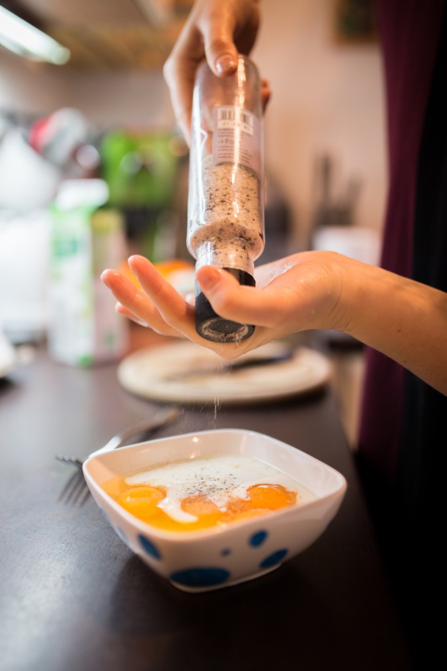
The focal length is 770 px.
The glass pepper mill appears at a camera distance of 20 inches.
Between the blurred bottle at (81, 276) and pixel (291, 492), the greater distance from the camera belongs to the blurred bottle at (81, 276).
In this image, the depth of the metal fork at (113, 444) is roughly 24 inches.
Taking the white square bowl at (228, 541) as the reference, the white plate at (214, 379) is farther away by 16 inches.
